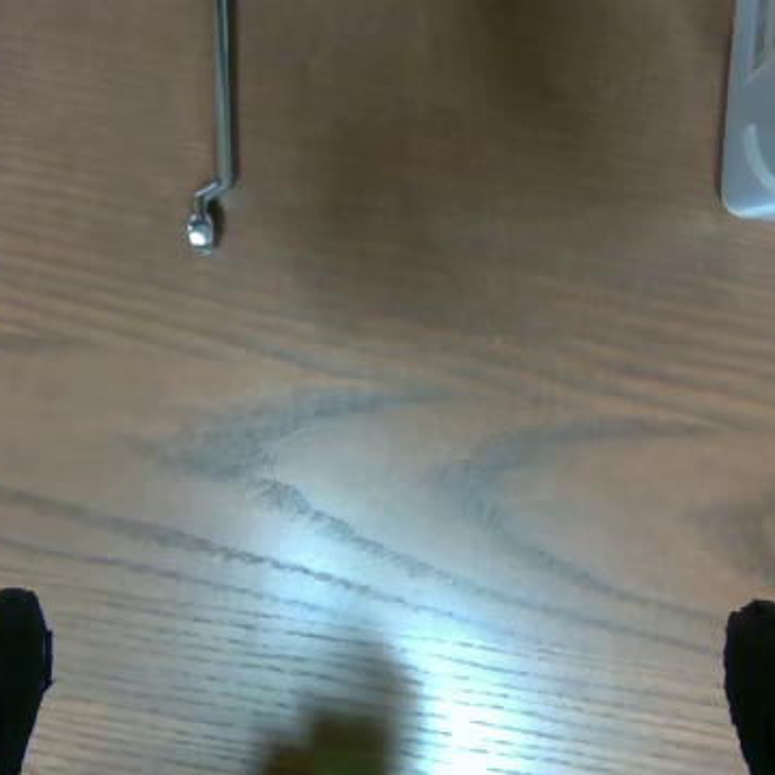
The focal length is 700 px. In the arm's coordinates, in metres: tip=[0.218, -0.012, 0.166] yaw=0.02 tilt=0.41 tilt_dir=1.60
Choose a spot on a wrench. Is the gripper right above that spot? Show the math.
Wrench: pixel (203, 235)
Spot straight below the gripper: (387, 452)
Error right in the image: about -0.071 m
Error up in the image: about 0.082 m
Image right, in the arm's axes = (cos(yaw), sin(yaw)) = (cos(0.02), sin(0.02)) = (1.000, 0.020)
Image up, in the arm's axes = (-sin(yaw), cos(yaw)) = (-0.020, 1.000)
Move = error right * image right + error up * image up = -0.071 * (1.000, 0.020) + 0.082 * (-0.020, 1.000) = (-0.073, 0.081) m
New position = tip + move = (0.218, -0.012) + (-0.073, 0.081) = (0.145, 0.069) m
Distance to move = sqrt((-0.073)^2 + 0.081^2) = 0.109 m
Lined up (within 0.02 m)? 0.109 >= 0.02, so no
